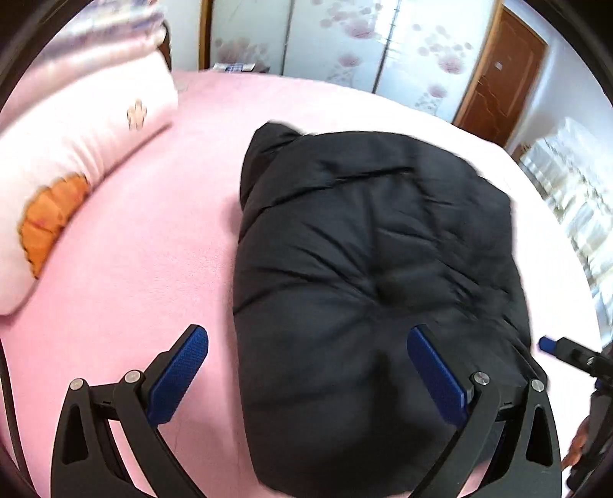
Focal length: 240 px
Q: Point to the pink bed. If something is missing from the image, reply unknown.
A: 153,238
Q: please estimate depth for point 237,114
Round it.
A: 63 centimetres
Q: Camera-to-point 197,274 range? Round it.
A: 30 centimetres
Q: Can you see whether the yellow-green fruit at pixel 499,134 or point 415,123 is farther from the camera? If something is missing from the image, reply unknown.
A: unknown
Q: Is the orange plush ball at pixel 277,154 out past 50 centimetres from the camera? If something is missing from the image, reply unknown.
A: unknown
